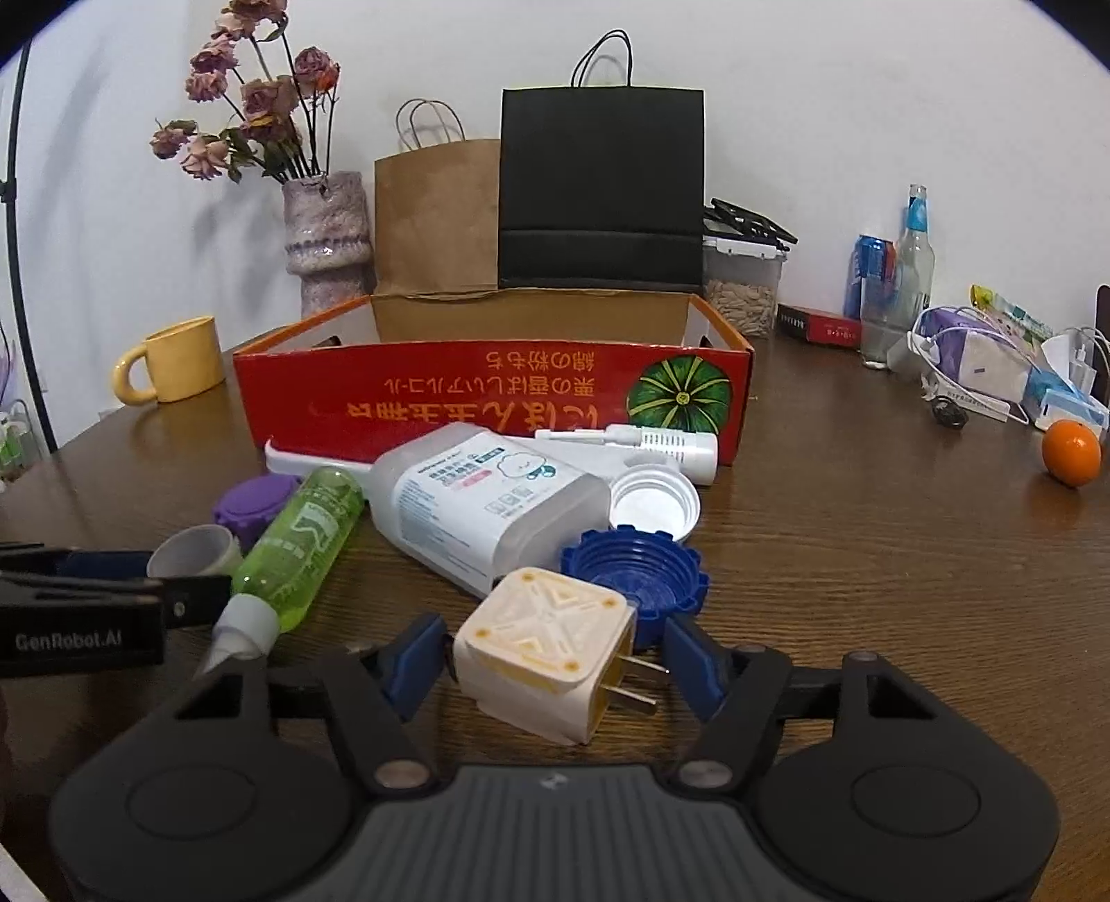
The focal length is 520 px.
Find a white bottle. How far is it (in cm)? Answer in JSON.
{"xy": [486, 507], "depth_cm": 18.4}
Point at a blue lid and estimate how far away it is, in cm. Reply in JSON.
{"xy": [635, 569], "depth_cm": 19.1}
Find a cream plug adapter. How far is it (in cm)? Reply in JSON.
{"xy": [542, 639], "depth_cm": 14.0}
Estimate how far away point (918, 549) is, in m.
0.22
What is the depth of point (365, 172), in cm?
65.3
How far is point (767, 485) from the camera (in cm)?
27.9
